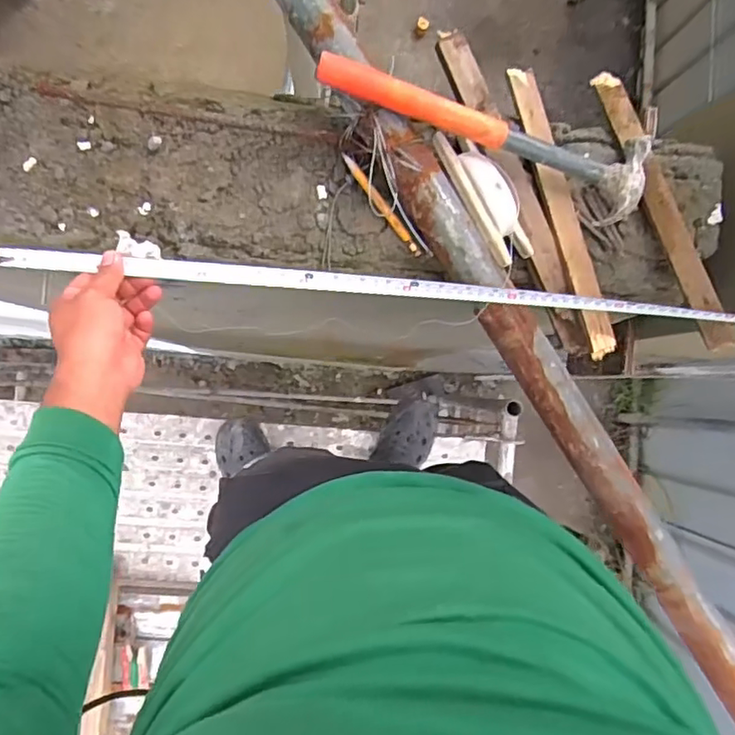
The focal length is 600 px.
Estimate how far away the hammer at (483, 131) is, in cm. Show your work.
Edge pixels: (317, 79), (643, 166)
Real span across the view ≈ 32.8 cm
Span in pixels = √((643 - 317)² + (166 - 79)²) = 337 px
Depth = focal length · real span / span in pixels = 600 · 32.8 / 337 = 58.4 cm
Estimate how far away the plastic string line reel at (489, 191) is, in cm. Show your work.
Edge pixels: (436, 132), (511, 264)
Real span across the view ≈ 15.2 cm
Span in pixels = √((511 - 436)² + (264 - 132)²) = 152 px
Depth = focal length · real span / span in pixels = 600 · 15.2 / 152 = 60.0 cm
